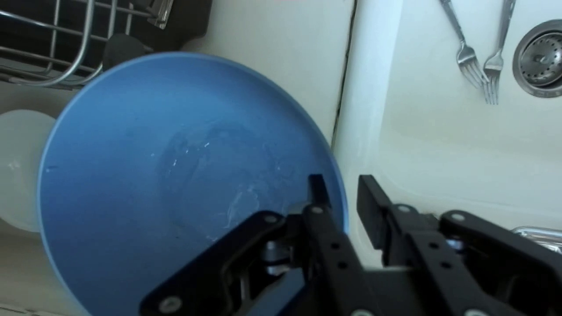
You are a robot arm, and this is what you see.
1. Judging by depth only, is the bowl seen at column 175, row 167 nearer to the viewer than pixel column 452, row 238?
No.
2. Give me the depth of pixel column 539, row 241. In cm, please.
33.3 cm.
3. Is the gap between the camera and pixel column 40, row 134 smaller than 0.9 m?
Yes.
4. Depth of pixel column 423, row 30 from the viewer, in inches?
19.2 in.
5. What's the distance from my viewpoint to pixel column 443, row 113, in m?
0.501 m.
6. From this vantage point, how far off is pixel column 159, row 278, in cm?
22.5 cm.
